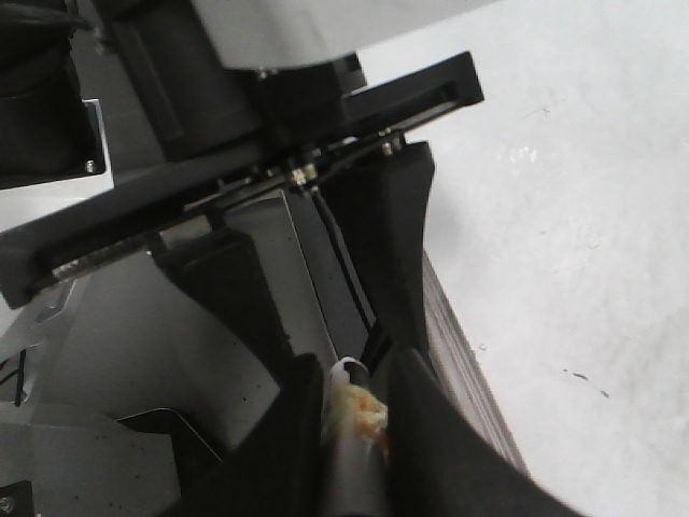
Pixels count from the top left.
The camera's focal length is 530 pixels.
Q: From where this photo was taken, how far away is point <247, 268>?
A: The estimated depth of point <247, 268> from the camera is 14.2 cm.
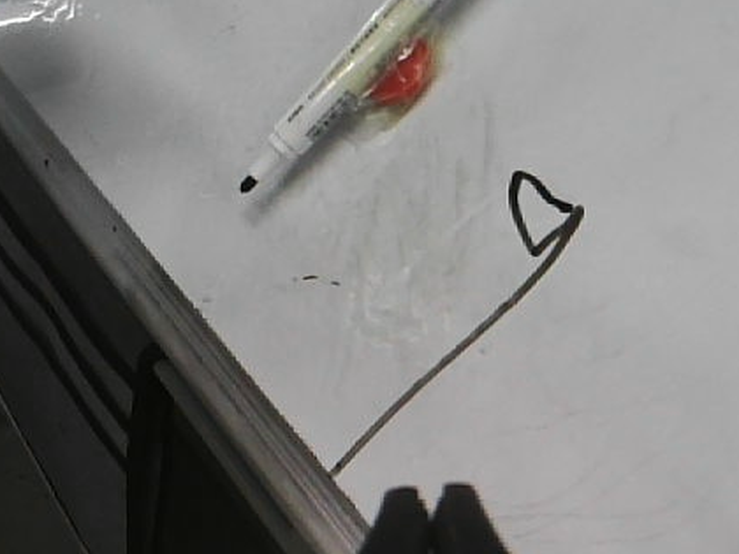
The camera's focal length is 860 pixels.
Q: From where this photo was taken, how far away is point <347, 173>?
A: The estimated depth of point <347, 173> from the camera is 34.0 cm.
